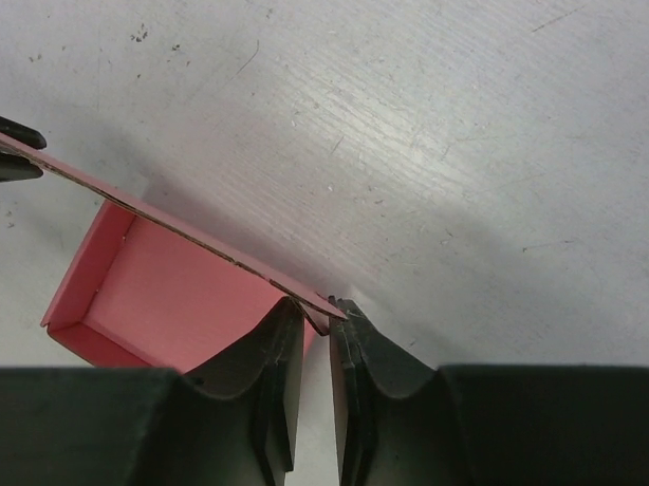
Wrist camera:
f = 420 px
Is the separation between the spot at pixel [392, 309] and the camera under 10cm? Return a boolean.
False

Is the separation between the spot at pixel [375, 56] and the camera under 30cm? Return a boolean.
True

Is the separation between the spot at pixel [596, 323] and the camera under 25cm? Return a boolean.
True

Is the separation between the spot at pixel [74, 74] and the camera under 40cm? Return a boolean.
True

